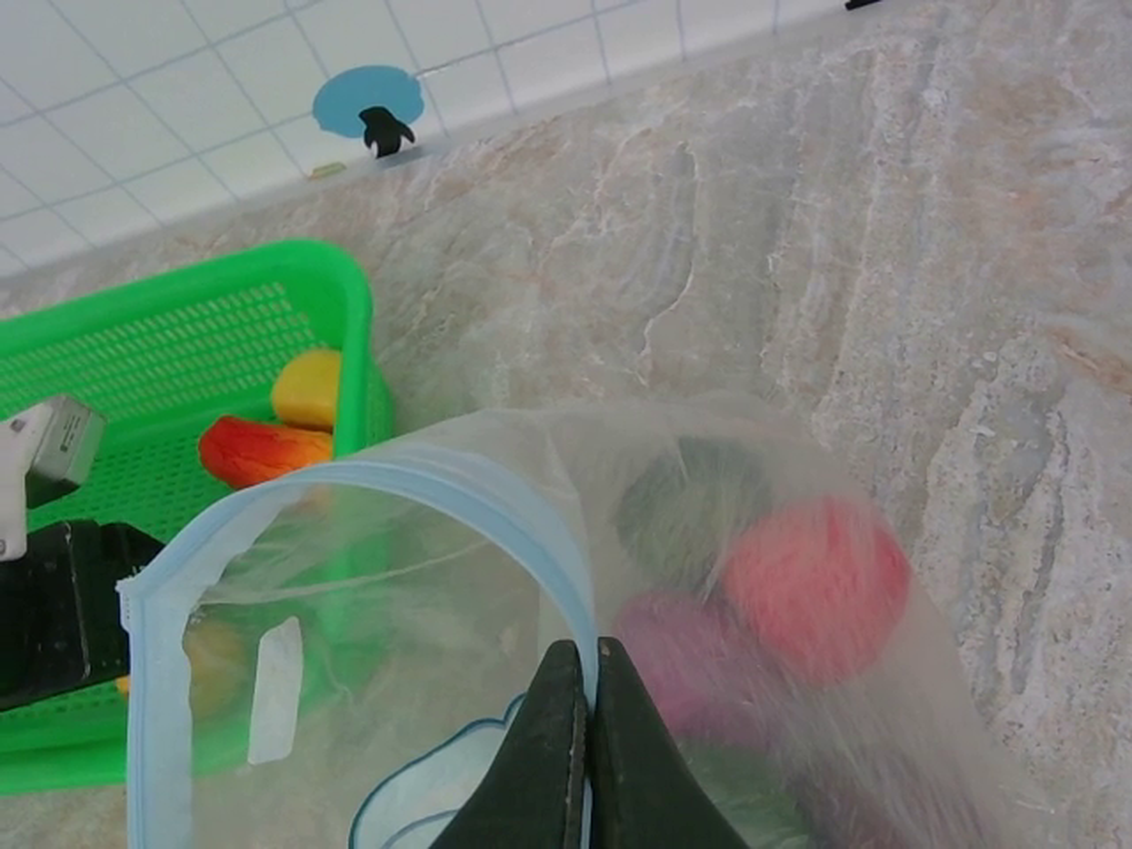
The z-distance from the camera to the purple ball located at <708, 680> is 11.5 inches.
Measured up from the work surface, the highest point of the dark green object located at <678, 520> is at 0.7 inches.
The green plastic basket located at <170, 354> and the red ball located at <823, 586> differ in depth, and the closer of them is the red ball.
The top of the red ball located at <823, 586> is 0.8 inches above the work surface.
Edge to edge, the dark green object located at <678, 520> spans 2.2 inches.
